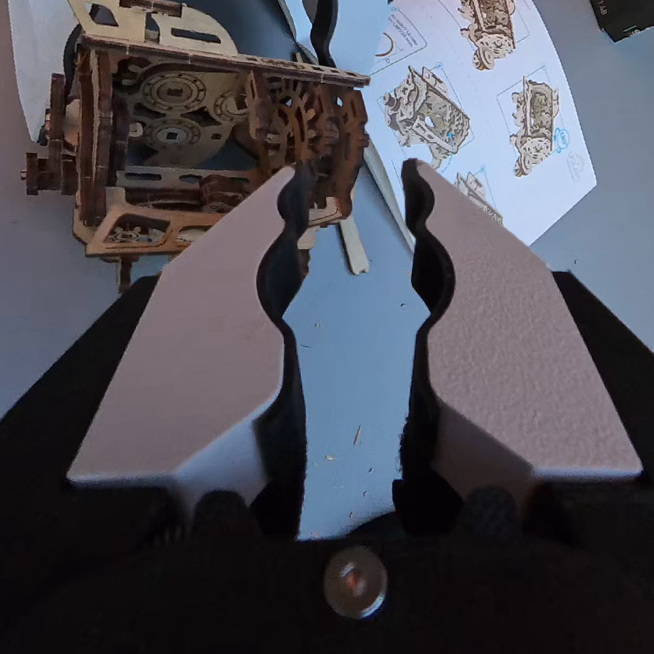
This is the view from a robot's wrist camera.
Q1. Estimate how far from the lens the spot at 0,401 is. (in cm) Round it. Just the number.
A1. 19

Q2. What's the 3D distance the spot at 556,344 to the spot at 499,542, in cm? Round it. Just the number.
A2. 3

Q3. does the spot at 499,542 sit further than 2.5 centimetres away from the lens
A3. yes

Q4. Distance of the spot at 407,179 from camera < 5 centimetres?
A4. no

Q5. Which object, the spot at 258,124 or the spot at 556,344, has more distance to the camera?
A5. spot at 258,124

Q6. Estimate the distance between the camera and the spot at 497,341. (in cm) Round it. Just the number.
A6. 8

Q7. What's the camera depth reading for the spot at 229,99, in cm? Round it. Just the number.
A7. 16

